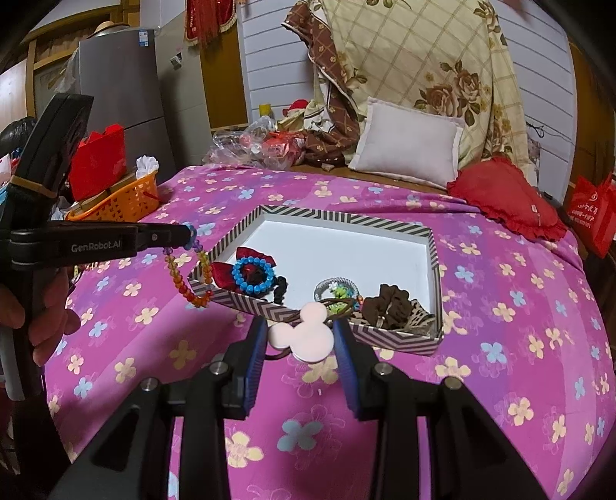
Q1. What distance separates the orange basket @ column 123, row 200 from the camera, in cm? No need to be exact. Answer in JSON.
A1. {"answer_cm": 51}

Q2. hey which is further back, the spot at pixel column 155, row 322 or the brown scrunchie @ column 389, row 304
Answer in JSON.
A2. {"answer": "spot at pixel column 155, row 322"}

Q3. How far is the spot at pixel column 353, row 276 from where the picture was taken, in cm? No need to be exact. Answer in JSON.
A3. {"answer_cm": 33}

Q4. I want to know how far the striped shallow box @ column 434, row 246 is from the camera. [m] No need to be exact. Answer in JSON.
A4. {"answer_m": 0.31}

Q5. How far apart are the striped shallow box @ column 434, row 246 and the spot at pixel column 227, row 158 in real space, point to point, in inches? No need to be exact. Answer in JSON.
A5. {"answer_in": 33}

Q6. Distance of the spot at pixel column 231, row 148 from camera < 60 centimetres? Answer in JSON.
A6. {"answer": false}

